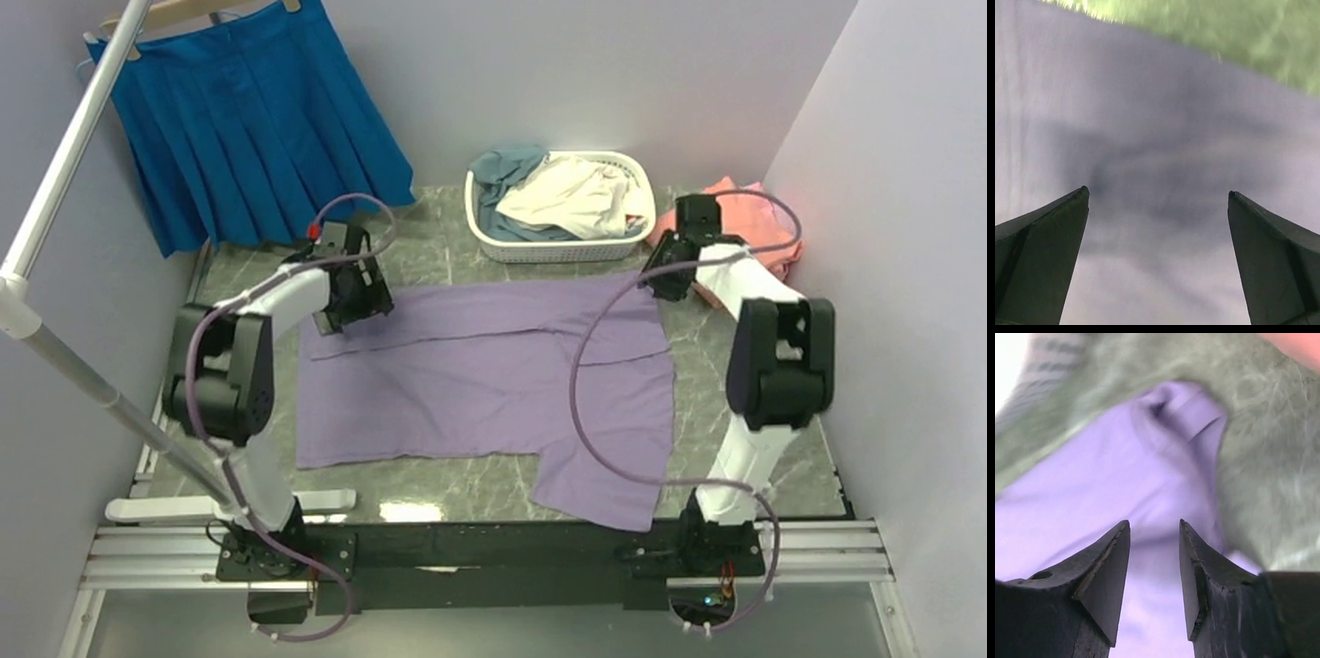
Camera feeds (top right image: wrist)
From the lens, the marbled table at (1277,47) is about 145 millimeters away.
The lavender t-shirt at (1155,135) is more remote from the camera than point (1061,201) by 35 millimeters.
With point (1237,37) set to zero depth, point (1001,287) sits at -66 millimeters.
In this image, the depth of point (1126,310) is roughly 213 millimeters.
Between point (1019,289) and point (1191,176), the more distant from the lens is point (1191,176).
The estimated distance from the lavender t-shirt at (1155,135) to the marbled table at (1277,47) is 84 millimeters.
